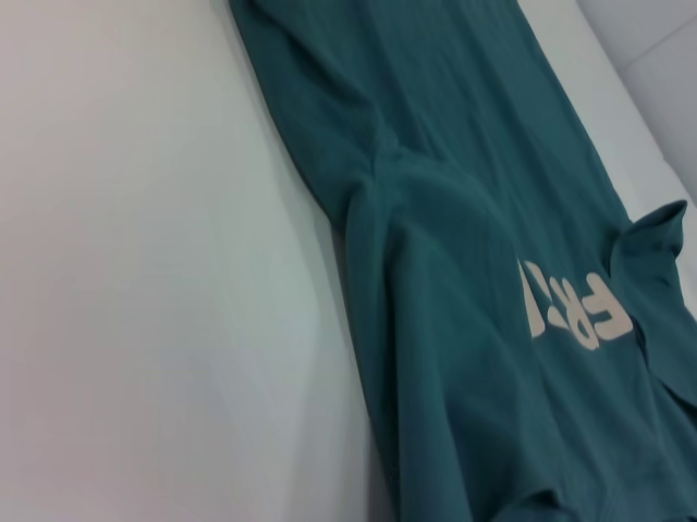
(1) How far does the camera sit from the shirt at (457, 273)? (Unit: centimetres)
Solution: About 32.6 centimetres.
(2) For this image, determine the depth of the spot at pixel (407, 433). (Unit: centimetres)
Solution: About 23.6 centimetres.
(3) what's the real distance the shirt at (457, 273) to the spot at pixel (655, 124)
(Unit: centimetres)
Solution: About 83.9 centimetres.
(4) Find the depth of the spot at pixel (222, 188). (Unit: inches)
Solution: About 9.9 inches.
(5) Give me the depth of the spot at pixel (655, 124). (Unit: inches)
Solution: About 40.1 inches.
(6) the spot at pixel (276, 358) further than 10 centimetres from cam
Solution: Yes.
